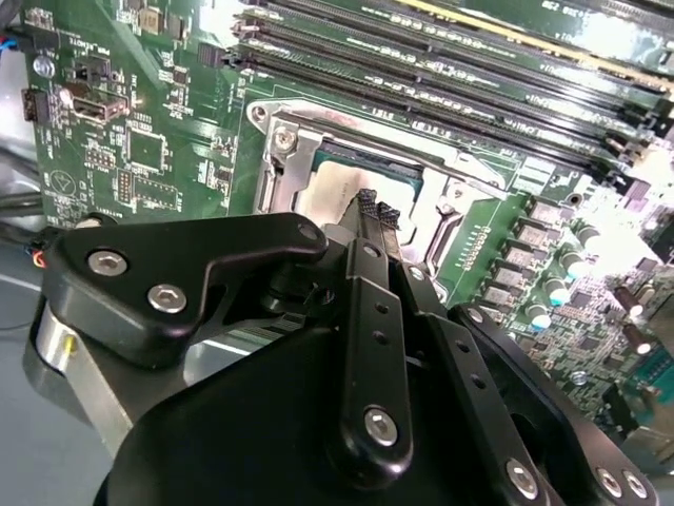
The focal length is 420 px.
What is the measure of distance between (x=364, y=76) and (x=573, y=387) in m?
0.178

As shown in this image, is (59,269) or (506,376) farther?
(506,376)

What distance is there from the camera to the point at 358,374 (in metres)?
0.069

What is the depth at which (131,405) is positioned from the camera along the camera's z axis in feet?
0.209

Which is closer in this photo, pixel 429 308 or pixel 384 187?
pixel 429 308

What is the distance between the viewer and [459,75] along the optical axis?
14.1 cm

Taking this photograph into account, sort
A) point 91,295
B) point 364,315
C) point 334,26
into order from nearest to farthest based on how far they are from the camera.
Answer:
point 91,295, point 364,315, point 334,26

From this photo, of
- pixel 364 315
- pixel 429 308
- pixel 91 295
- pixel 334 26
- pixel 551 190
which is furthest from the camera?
pixel 551 190

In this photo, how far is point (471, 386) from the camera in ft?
0.262

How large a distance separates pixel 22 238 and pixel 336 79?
19.8 cm

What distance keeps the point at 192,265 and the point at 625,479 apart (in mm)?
93

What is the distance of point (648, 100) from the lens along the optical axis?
0.444 feet

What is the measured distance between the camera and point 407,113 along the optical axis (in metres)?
0.150

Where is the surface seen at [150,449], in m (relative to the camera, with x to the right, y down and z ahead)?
(-0.024, 0.025, 0.053)

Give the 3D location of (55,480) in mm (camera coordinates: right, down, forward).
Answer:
(-101, 82, 148)

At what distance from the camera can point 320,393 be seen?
7.3 cm

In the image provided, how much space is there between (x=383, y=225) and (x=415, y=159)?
2.7 centimetres

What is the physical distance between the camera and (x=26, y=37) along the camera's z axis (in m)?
0.146

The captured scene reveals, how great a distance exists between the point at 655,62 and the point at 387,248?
0.341 ft

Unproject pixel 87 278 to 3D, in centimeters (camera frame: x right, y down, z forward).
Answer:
(-4.0, 0.5, 6.7)

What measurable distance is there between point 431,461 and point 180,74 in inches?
6.04

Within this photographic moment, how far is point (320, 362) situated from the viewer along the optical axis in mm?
80
